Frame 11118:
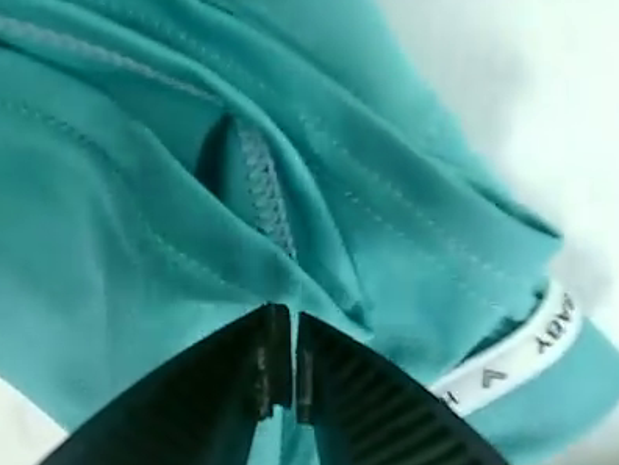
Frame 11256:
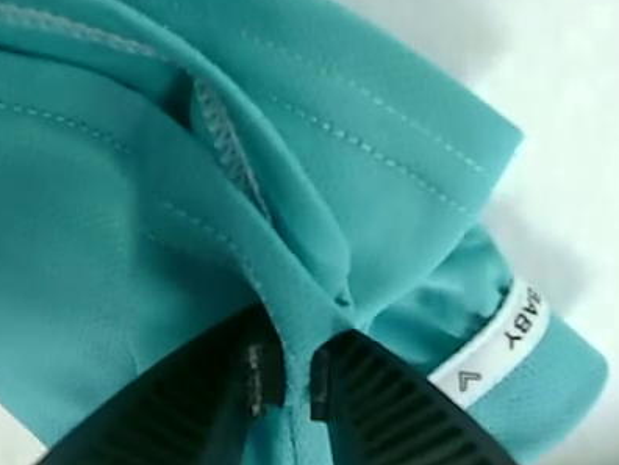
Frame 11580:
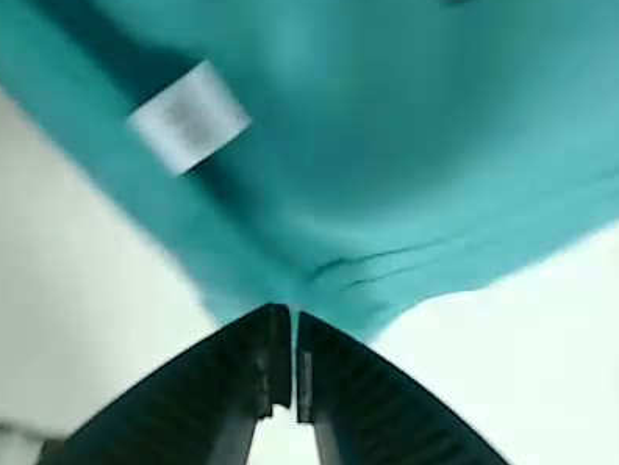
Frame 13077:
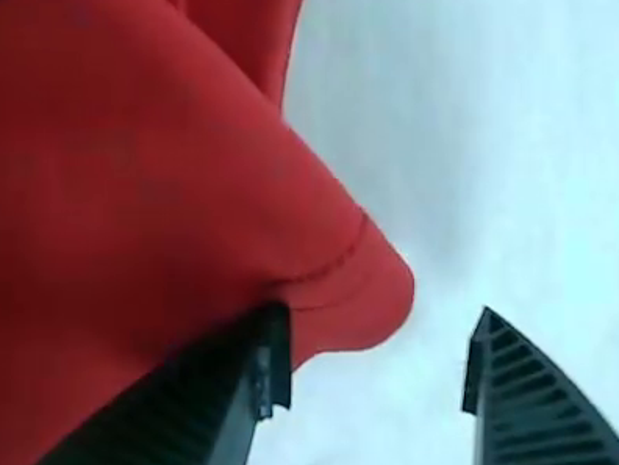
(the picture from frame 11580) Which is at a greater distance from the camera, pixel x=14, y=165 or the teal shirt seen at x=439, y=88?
pixel x=14, y=165

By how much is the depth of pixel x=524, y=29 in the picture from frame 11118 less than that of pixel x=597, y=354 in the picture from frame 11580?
0.039 m

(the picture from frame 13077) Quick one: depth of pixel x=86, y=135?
about 0.115 m

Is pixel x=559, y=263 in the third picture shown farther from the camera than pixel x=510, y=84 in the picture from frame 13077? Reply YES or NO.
YES

